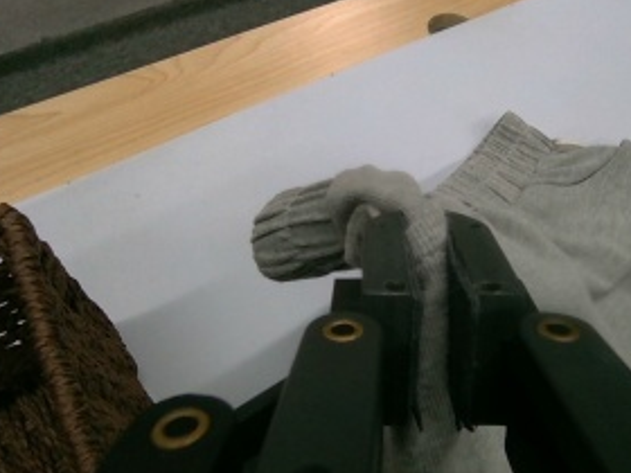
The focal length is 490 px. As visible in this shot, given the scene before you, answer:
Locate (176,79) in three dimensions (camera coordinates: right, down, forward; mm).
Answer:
(-109, -125, 402)

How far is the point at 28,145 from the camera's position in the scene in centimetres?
36.7

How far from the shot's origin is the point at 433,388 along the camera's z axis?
92 millimetres

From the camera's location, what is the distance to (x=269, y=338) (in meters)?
0.284

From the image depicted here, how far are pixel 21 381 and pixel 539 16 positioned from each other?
477mm

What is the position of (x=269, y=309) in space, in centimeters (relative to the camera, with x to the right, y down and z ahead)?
(-2.6, 4.3, 29.2)

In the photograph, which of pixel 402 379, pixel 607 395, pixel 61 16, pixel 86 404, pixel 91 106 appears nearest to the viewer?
pixel 607 395

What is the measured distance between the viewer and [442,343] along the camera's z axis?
0.092 meters

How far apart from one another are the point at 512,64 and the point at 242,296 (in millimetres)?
295

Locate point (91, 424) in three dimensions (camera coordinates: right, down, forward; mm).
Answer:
(-65, 55, 152)

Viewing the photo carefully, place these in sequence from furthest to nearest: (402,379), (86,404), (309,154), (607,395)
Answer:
(309,154), (86,404), (402,379), (607,395)

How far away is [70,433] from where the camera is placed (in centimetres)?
14.7

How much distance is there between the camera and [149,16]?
130.0cm

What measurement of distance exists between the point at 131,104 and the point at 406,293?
1.186ft

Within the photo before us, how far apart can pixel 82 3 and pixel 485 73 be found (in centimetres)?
126.7

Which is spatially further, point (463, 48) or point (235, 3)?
point (235, 3)

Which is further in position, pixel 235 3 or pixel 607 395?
pixel 235 3

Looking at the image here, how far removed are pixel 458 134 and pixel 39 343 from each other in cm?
29.7

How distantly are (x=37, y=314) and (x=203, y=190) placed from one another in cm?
17.6

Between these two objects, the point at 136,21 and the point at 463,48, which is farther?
the point at 136,21

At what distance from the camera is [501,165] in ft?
1.121

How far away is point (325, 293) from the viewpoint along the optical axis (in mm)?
296

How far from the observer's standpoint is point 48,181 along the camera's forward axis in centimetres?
35.2
